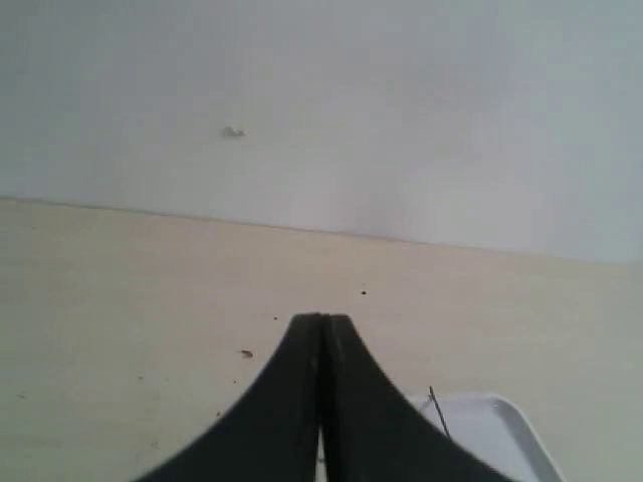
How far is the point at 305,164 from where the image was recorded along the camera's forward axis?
598mm

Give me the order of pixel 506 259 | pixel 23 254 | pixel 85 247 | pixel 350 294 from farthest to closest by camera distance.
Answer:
pixel 506 259
pixel 350 294
pixel 85 247
pixel 23 254

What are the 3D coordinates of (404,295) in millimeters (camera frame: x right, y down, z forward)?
(105, 95, 611)

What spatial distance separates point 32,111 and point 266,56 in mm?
241

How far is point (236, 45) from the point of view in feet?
1.63

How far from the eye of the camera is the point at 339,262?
0.63 meters

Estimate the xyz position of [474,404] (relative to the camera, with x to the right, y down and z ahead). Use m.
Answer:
(0.154, 0.184, 0.494)

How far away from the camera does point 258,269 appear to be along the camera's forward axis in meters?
0.57

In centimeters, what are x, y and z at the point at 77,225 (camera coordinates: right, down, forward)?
(-26.6, 0.8, 55.0)

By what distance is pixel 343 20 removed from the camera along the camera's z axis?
0.50m

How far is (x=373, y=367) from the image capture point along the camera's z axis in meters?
0.09

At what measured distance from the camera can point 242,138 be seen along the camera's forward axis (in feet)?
1.84

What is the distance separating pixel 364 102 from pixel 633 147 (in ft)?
1.29

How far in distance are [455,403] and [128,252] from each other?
372mm

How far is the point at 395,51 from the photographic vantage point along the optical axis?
53.1cm

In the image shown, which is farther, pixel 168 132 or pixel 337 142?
pixel 337 142

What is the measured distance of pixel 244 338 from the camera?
48.4 cm

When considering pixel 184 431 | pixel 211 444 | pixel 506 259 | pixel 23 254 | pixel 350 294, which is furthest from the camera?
pixel 506 259

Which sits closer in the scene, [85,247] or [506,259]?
[85,247]

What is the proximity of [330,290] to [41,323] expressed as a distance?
0.29 metres

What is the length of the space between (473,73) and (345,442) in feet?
1.84

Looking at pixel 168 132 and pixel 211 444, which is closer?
pixel 211 444

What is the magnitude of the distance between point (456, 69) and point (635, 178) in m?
0.35
